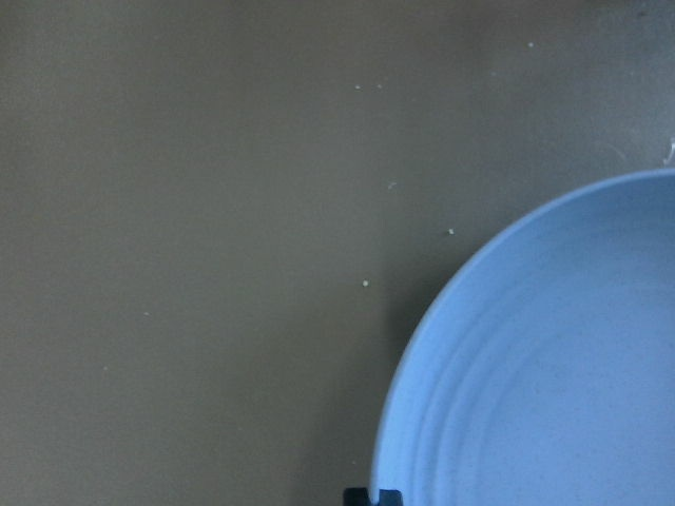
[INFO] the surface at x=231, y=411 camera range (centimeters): 18
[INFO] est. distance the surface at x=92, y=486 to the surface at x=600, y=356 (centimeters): 19
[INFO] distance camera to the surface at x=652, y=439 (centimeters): 18
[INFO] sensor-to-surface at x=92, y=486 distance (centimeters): 18
